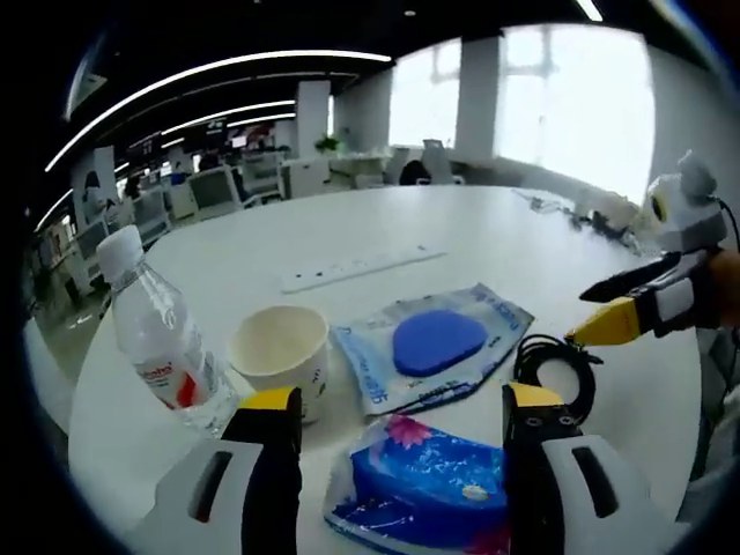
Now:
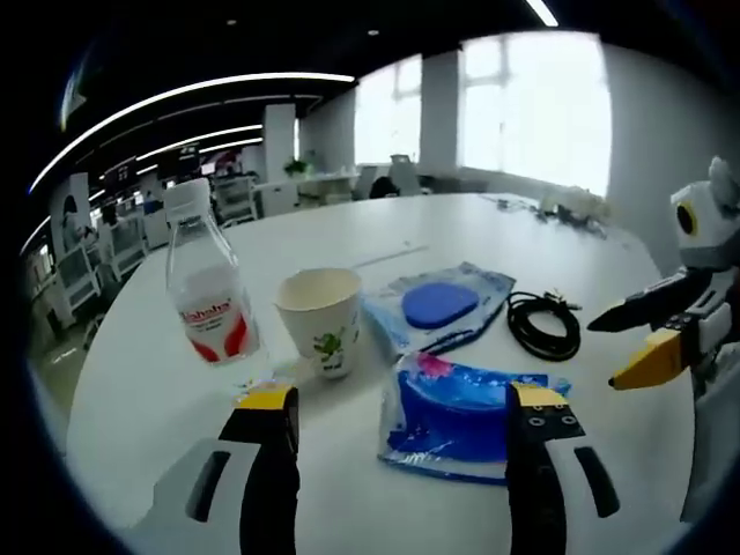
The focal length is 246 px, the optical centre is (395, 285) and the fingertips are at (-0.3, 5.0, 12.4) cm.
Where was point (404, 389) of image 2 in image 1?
[356, 468]
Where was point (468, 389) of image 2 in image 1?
[439, 470]
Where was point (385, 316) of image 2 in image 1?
[368, 355]
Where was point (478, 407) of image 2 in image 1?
[445, 497]
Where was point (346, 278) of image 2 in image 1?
[310, 324]
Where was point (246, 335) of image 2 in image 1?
[197, 389]
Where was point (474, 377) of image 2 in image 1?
[450, 452]
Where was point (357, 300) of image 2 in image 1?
[326, 348]
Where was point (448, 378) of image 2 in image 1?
[420, 450]
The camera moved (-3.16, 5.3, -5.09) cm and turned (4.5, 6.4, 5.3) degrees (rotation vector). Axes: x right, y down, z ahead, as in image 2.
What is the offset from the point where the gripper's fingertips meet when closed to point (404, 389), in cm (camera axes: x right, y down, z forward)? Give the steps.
Match in image 1: (356, 468)
Lens distortion: too large to triangulate
Depth: about 15.9 cm
Right of the camera: about 0.6 cm
Down from the camera: about 7.1 cm
Offset = (right, down, depth) - fingertips = (0.6, 7.1, 15.9) - (-0.3, 5.0, 12.4) = (0.9, 2.1, 3.5) cm
Between the fingers? no
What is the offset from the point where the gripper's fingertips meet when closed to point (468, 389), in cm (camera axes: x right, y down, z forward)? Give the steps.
Match in image 1: (439, 470)
Lens distortion: too large to triangulate
Depth: about 18.2 cm
Right of the camera: about 6.0 cm
Down from the camera: about 8.5 cm
Offset = (right, down, depth) - fingertips = (6.0, 8.5, 18.2) - (-0.3, 5.0, 12.4) = (6.3, 3.5, 5.8) cm
Between the fingers? no
